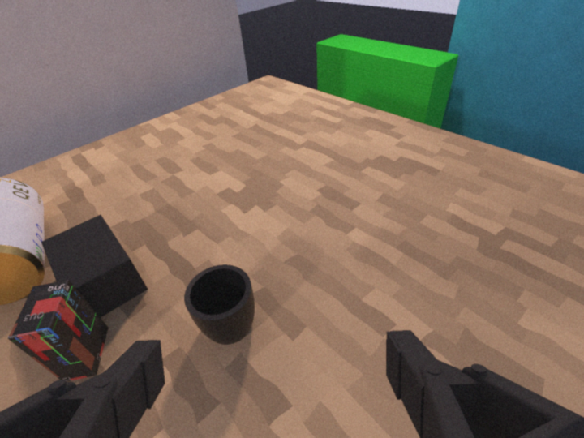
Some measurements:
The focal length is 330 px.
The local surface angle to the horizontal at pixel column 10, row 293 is 90 deg.
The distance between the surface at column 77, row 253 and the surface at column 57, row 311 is 8.0 cm.
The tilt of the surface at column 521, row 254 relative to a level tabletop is 0 deg.
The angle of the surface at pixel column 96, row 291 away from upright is 0 deg.
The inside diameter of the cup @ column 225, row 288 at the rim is 4.0 cm.
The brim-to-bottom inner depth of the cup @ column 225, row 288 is 4.1 cm.
